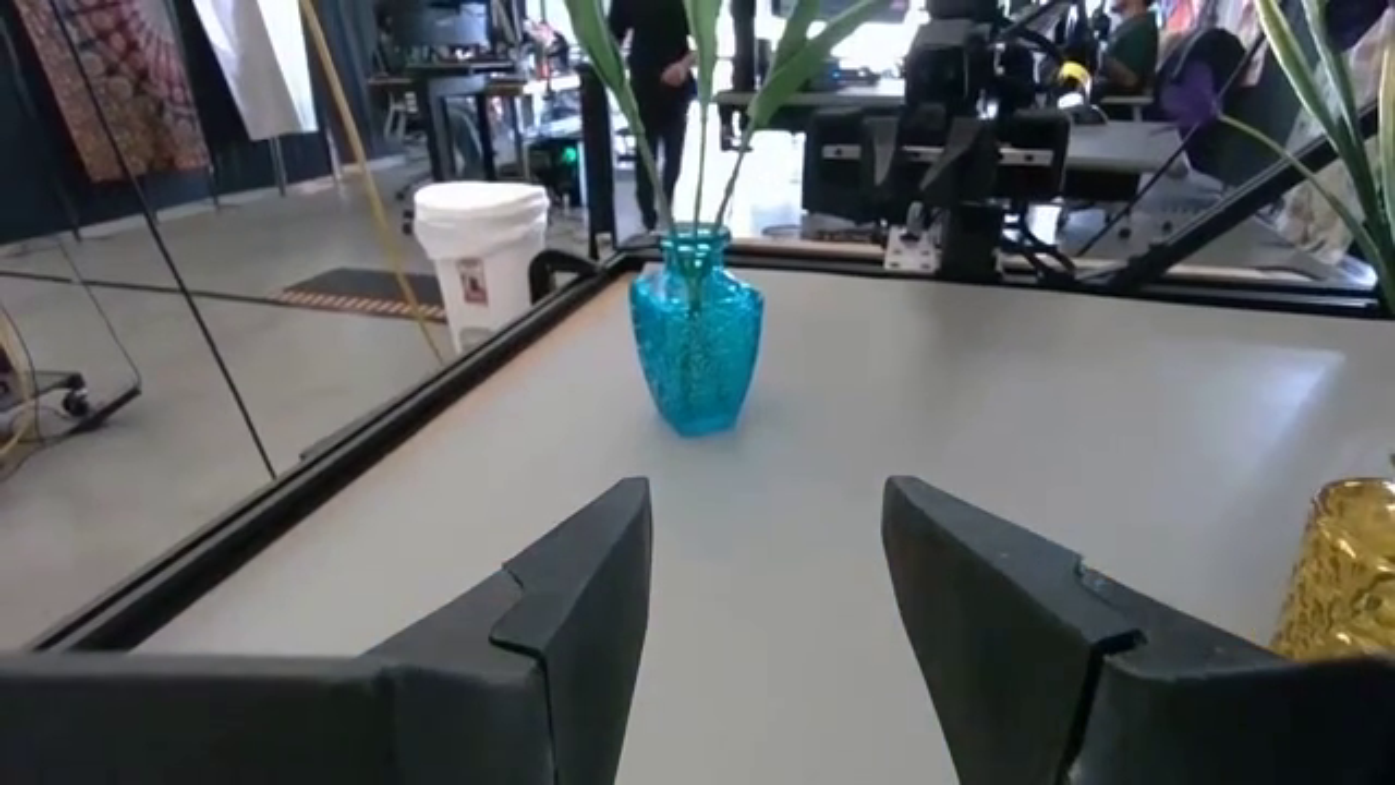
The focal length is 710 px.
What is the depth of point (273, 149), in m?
5.17
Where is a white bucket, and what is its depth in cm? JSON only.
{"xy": [476, 219], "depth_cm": 235.0}
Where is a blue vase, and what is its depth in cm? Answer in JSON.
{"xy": [694, 306], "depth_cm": 42.5}
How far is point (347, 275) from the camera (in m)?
3.65
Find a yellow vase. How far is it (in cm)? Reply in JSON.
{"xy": [1339, 607], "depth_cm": 26.0}
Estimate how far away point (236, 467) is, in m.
2.07
